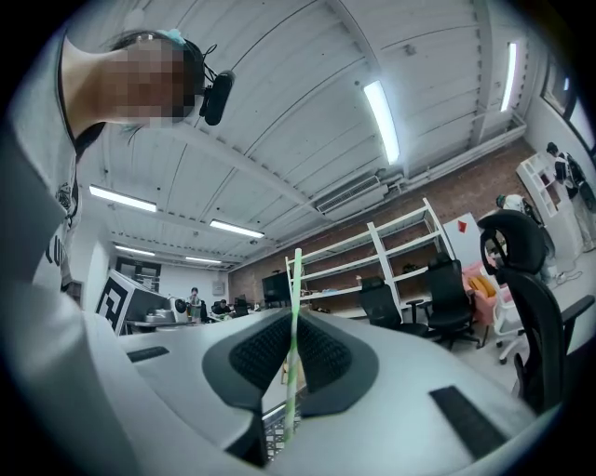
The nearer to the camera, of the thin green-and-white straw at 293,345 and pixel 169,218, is the thin green-and-white straw at 293,345.
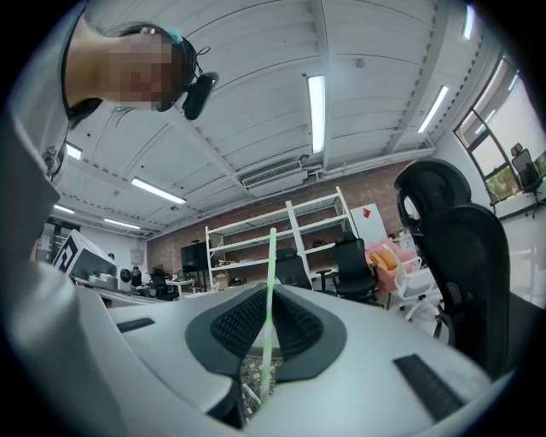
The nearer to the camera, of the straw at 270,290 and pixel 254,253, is the straw at 270,290.
